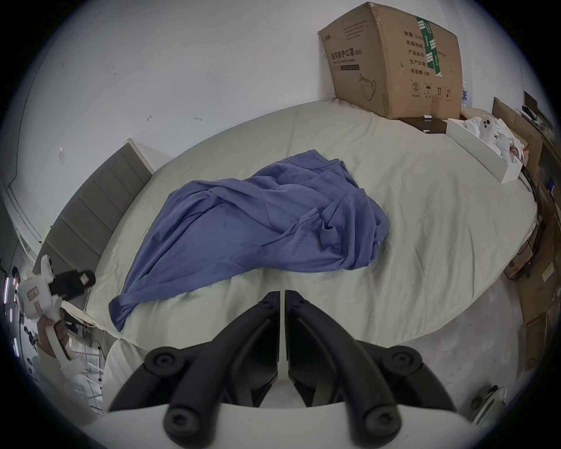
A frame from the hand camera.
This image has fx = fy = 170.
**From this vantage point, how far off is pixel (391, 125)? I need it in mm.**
418

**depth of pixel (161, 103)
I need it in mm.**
729

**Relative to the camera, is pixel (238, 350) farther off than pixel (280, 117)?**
No

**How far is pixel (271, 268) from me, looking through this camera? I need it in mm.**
234

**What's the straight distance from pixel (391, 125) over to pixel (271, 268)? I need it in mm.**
593

